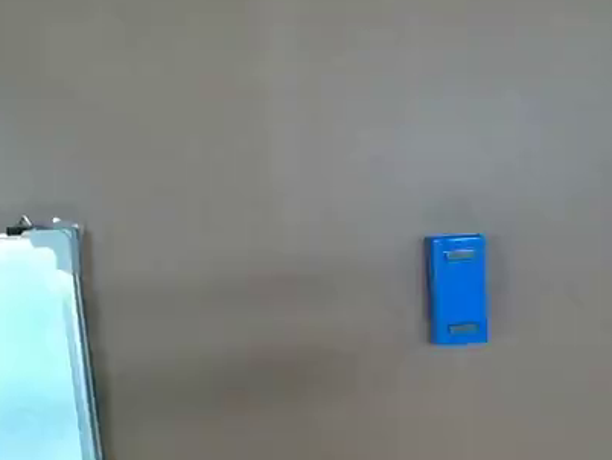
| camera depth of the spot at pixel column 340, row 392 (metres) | 0.605 |
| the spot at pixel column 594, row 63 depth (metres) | 0.565 |
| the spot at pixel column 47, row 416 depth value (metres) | 0.626 |
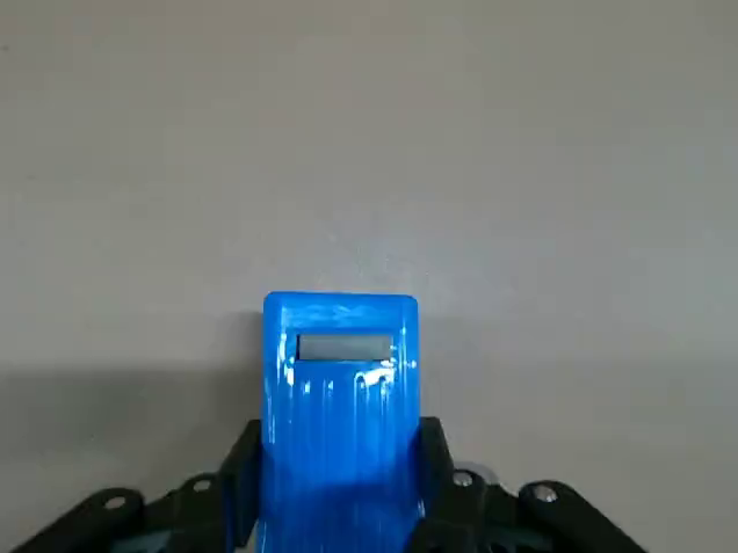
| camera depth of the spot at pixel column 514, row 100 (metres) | 0.225 |
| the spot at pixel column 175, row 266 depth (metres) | 0.187 |
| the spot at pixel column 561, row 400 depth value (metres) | 0.207 |
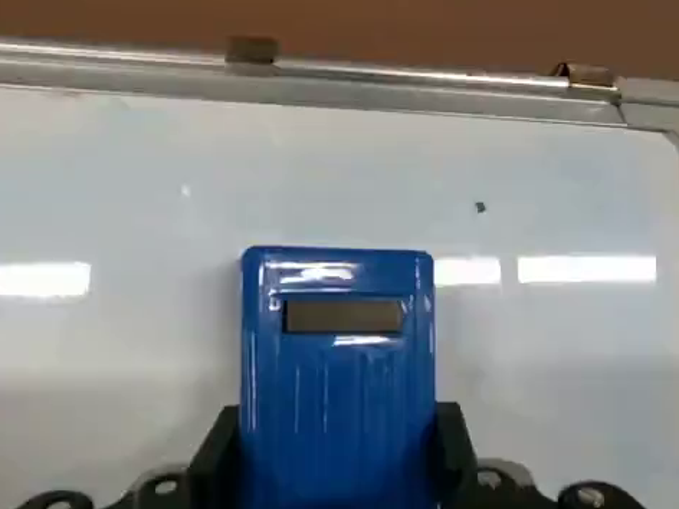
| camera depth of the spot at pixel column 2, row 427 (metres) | 0.166 |
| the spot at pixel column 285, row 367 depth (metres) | 0.137 |
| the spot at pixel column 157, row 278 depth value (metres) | 0.175 |
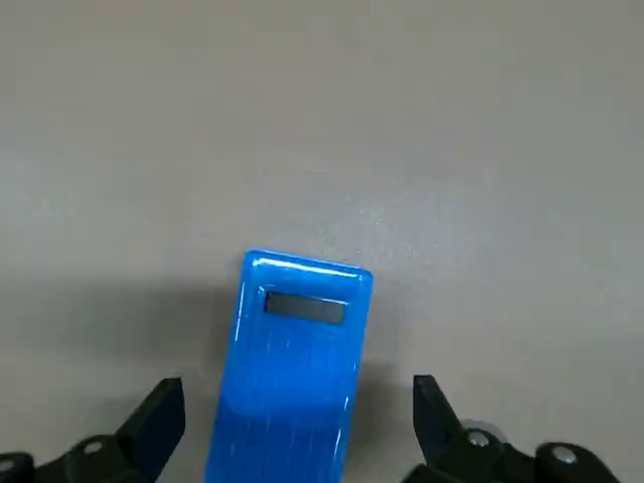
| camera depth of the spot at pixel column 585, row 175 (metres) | 0.189 |
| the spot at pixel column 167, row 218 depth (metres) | 0.179 |
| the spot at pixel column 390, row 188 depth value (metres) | 0.184 |
